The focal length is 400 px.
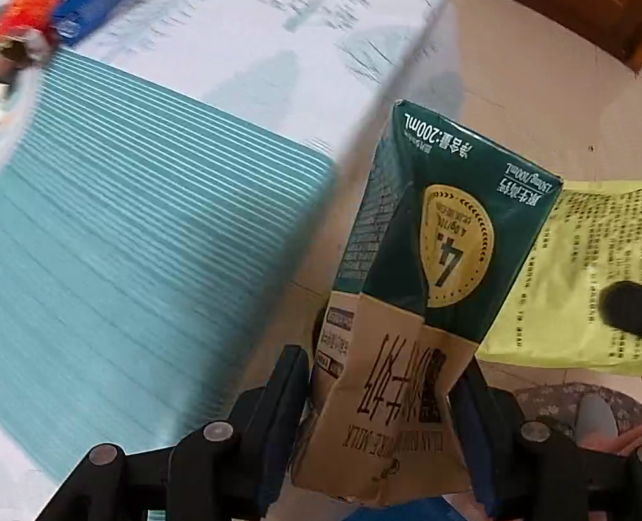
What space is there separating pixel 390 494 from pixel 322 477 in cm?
2.0

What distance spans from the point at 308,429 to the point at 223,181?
165mm

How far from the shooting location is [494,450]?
0.072m

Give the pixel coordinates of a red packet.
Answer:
(31, 0)

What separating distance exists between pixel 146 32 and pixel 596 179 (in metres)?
1.417

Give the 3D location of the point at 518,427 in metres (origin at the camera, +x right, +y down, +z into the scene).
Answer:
(0.041, 0.037, 0.074)

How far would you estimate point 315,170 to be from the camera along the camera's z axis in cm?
23.2

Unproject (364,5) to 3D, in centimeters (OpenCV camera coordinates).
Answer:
(3.0, -21.7, 29.3)

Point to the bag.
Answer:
[619,268]

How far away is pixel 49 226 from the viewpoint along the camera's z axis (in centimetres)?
21.1

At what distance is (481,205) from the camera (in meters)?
0.084

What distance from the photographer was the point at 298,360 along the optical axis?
0.355 feet

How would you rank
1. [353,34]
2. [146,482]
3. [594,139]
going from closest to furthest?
1. [146,482]
2. [353,34]
3. [594,139]

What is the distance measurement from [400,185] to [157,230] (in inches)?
6.64

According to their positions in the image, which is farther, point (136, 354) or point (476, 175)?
point (136, 354)

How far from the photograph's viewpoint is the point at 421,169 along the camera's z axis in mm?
86

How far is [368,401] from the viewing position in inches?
3.62

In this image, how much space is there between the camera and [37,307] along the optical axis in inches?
7.63

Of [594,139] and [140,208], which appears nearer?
[140,208]
